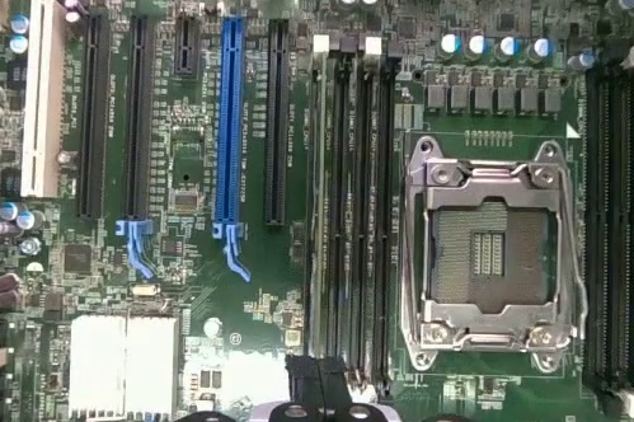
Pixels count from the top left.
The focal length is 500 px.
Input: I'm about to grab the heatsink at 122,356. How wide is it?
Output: 4.5cm
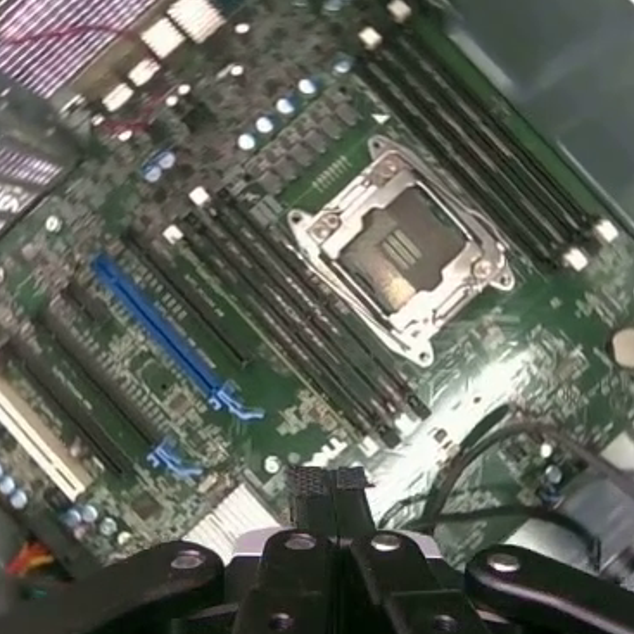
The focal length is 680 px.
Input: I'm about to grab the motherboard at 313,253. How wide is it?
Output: 31.4cm
